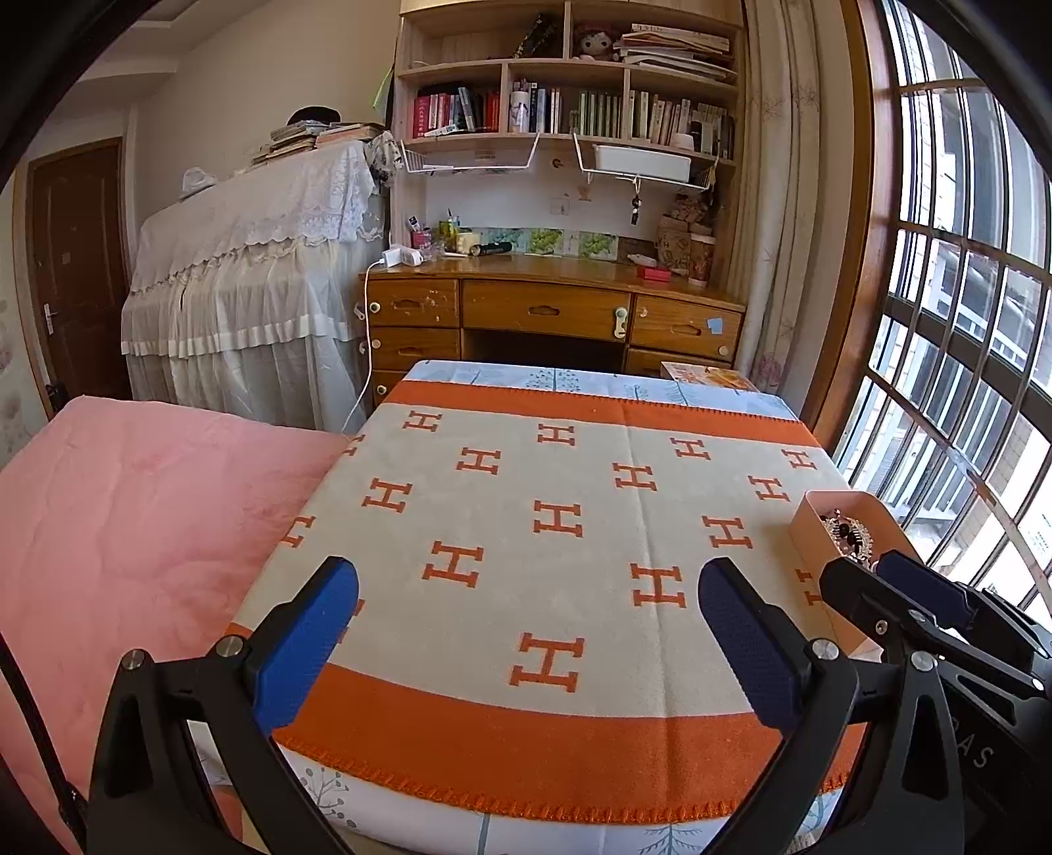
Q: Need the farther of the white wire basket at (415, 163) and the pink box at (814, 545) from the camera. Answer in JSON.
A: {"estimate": "white wire basket"}
